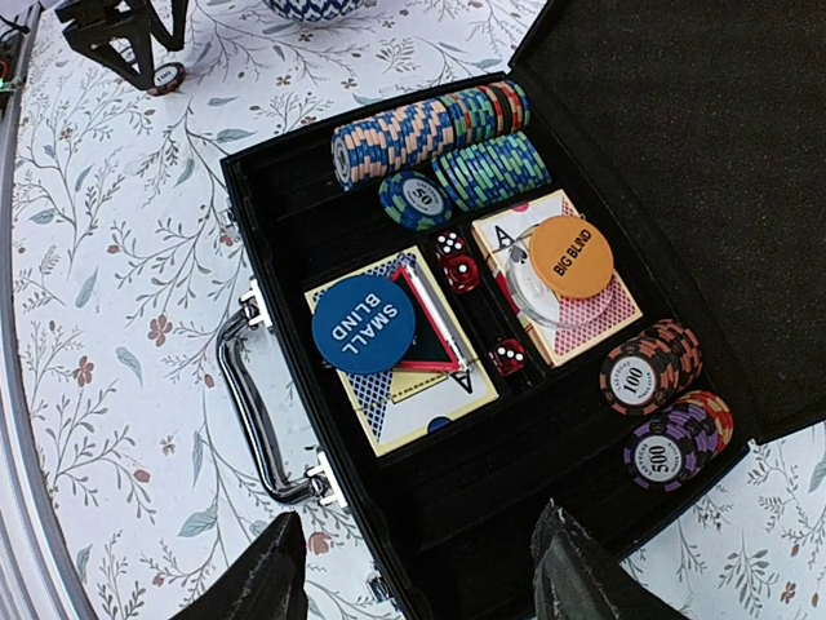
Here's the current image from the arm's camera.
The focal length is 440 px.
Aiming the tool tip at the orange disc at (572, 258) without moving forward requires 81 mm right and 17 mm up.
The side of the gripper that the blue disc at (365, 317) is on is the left.
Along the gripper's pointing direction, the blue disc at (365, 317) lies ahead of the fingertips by 119 mm.
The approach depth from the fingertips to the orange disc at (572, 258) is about 146 mm.
